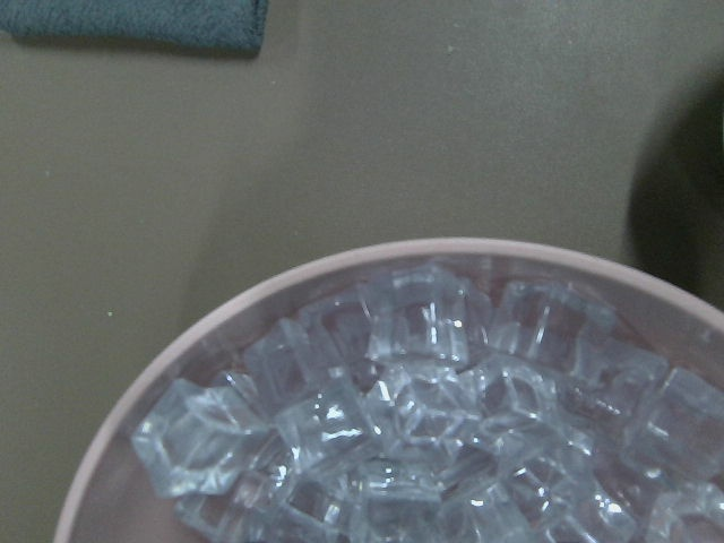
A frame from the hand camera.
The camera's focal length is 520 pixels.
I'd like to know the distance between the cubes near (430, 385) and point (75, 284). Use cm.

about 17.0 cm

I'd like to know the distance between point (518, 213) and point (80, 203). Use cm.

about 18.9 cm

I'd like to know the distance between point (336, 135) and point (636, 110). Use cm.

about 11.9 cm

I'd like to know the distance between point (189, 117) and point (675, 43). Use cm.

about 19.9 cm

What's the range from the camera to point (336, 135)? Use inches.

about 8.6 in

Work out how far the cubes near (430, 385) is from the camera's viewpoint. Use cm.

about 15.4 cm

